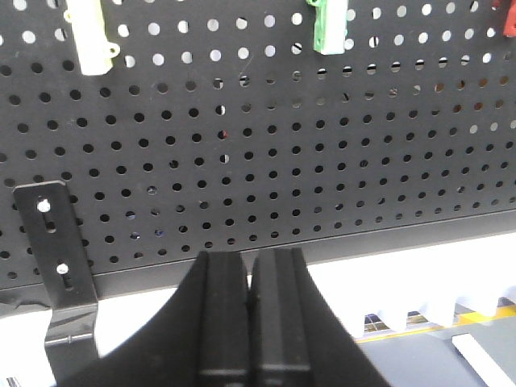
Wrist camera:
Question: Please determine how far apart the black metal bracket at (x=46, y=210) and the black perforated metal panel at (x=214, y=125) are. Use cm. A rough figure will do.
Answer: 12 cm.

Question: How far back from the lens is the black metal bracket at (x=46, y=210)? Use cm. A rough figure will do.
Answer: 25 cm.

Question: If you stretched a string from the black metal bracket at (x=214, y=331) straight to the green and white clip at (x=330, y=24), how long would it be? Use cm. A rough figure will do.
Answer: 19 cm.

